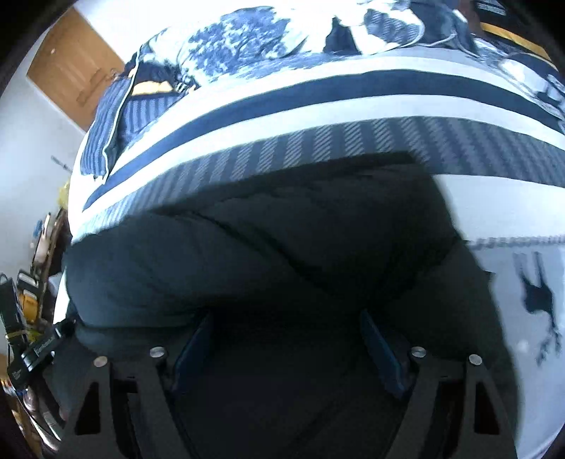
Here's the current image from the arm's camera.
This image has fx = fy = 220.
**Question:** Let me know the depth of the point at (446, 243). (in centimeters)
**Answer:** Around 12 cm

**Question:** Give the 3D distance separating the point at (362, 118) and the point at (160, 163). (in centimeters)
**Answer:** Around 37 cm

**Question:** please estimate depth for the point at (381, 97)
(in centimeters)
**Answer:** Around 23 cm

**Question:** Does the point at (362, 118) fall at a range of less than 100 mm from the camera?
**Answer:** No

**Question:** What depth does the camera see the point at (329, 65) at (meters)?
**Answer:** Around 0.31 m

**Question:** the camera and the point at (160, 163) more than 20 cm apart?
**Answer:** Yes

